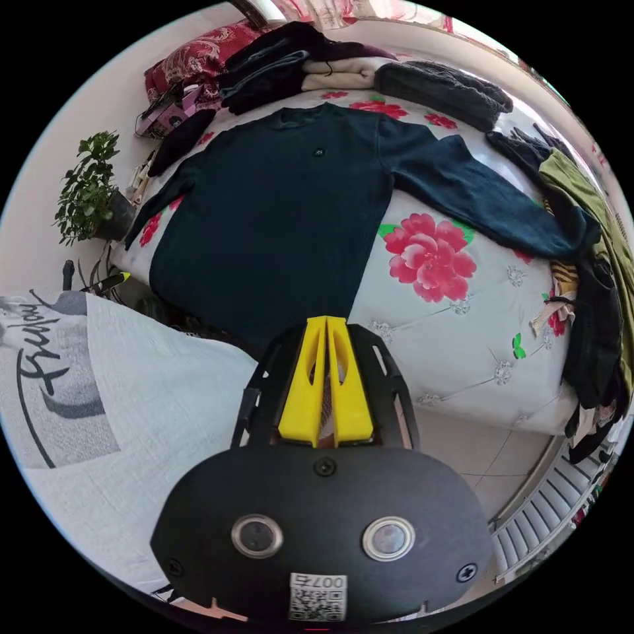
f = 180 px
1. From where this photo was taken, how far away is the spot at pixel <183, 300>?
(A) 8.6 inches
(B) 13.7 inches
B
2. Which is closer to where the photo was taken from, the spot at pixel <341, 236> or the spot at pixel <417, 380>?
(A) the spot at pixel <417, 380>
(B) the spot at pixel <341, 236>
A
3. depth of the spot at pixel <231, 166> relative to the spot at pixel <327, 287>, how much more
(A) 3.3 inches
(B) 6.6 inches
A
4. Camera distance of the spot at pixel <285, 247>?
(A) 11.2 inches
(B) 5.2 inches
(C) 23.9 inches
(D) 2.4 inches
A
5. Tell me the distance from the camera to the spot at pixel <345, 247>.
(A) 10.2 inches
(B) 26.5 inches
(C) 6.3 inches
(D) 16.4 inches
A
6. How far is it from the spot at pixel <341, 236> over to the spot at pixel <327, 287>?
(A) 0.7 inches
(B) 3.3 inches
(C) 1.5 inches
(D) 7.2 inches
B
